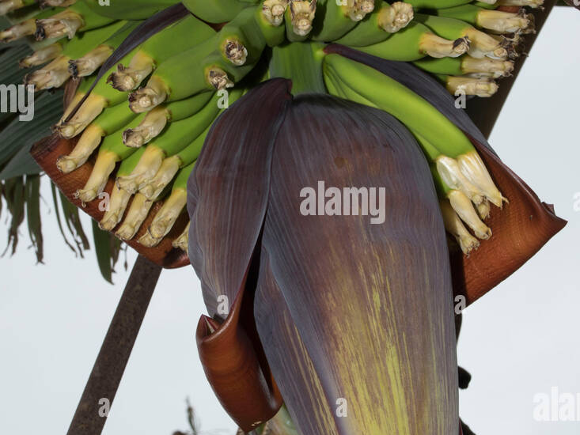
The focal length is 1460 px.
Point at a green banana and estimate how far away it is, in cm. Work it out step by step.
Position in the image: (395, 104)
Opposite edges: (324, 59), (474, 151)
Span in the image = sqrt((474 - 324)^2 + (151 - 59)^2) = 176 px
Actual span: about 10.0 cm
Distance = focal length * actual span / span in the image = 1460 * 10.0 / 176 = 83.0 cm
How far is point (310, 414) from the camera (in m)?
0.739
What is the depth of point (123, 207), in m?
0.861
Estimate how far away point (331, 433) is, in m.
0.726
